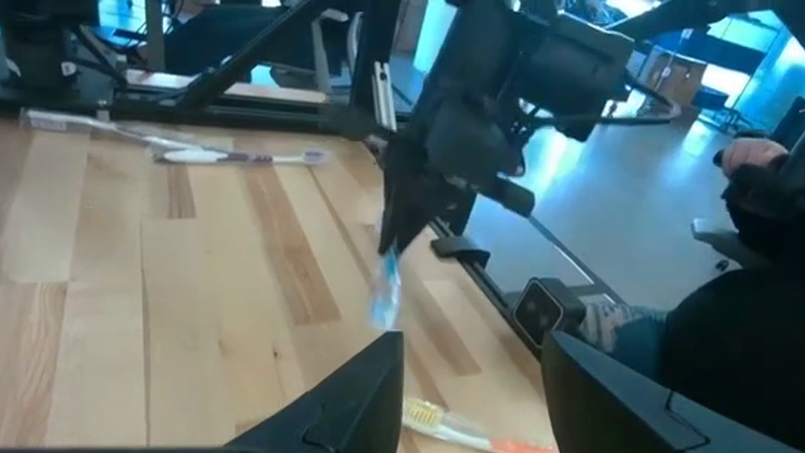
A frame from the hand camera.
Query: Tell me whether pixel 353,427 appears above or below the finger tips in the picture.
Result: below
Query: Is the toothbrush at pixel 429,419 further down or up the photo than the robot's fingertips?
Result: down
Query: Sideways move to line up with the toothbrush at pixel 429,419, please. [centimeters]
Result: left 1.6 cm
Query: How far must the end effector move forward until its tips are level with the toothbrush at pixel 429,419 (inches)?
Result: 6.0 in
